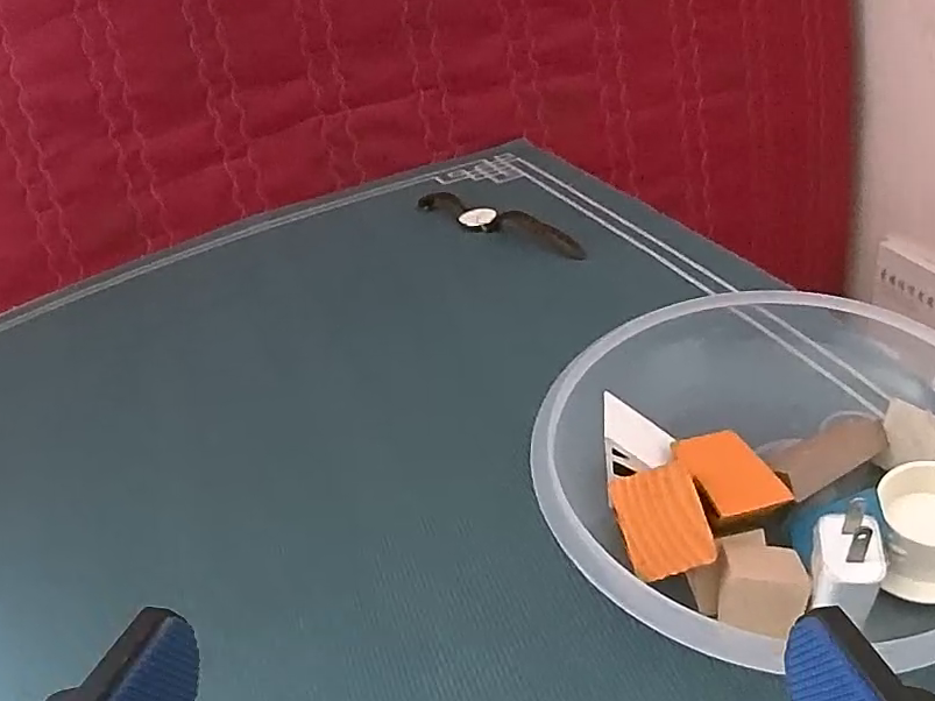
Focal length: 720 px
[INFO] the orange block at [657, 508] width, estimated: 1.2 in
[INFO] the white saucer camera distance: 8.9 in
